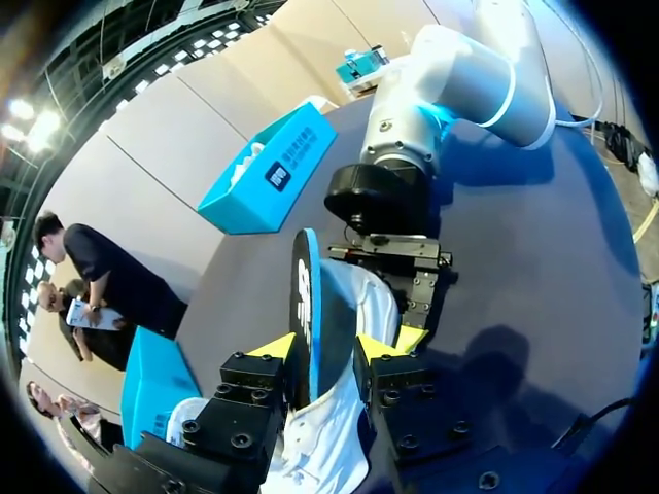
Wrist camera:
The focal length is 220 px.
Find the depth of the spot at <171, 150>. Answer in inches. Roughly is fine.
46 inches
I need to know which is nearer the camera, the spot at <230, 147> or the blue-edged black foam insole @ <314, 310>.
the blue-edged black foam insole @ <314, 310>
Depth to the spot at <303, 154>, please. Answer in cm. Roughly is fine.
50 centimetres
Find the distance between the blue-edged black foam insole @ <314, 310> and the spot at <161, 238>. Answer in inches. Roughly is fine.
61 inches
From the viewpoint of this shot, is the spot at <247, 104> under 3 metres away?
yes
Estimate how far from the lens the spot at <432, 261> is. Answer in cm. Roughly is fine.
16 centimetres
